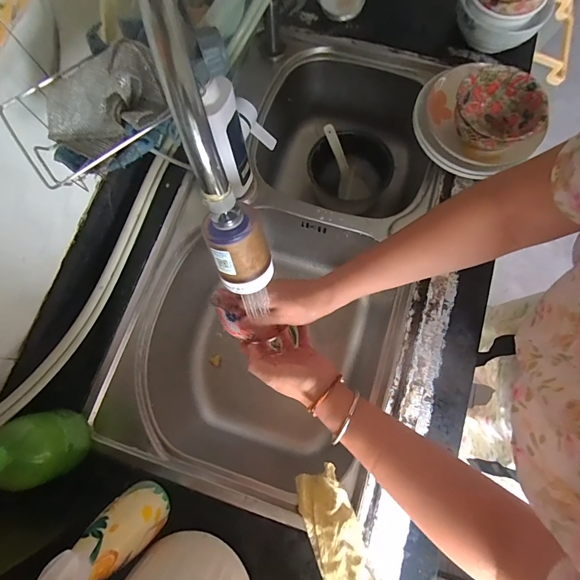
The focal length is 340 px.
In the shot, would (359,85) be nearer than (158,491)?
No

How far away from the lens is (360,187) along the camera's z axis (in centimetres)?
70.0

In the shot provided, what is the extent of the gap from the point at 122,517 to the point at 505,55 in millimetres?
894

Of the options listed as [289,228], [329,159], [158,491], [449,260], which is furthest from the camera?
[329,159]

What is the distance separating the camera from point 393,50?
61.5cm

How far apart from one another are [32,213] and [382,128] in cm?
66.3

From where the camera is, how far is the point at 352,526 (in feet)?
1.392

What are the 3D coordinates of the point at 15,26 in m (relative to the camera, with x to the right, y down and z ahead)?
(-0.277, -0.266, 0.341)

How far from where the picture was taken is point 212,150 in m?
0.233

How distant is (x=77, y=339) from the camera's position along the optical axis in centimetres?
47.7

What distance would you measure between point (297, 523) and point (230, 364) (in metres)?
0.302

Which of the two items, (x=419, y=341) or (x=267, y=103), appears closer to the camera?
(x=419, y=341)

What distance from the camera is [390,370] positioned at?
48.1 centimetres

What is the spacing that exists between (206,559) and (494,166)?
0.632 meters

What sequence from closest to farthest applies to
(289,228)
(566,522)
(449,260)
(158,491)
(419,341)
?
1. (566,522)
2. (449,260)
3. (158,491)
4. (419,341)
5. (289,228)

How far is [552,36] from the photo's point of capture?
0.764m

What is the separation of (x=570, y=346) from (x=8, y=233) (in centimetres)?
56.0

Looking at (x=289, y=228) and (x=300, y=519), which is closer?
(x=300, y=519)

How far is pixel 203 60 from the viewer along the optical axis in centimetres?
33.7

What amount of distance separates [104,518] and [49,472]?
10.0 centimetres

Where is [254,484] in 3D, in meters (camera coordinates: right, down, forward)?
(-0.049, 0.265, 0.462)

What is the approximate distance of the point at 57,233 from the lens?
45.3 centimetres

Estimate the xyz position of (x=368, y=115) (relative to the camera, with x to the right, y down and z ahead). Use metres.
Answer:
(0.167, -0.373, 0.725)
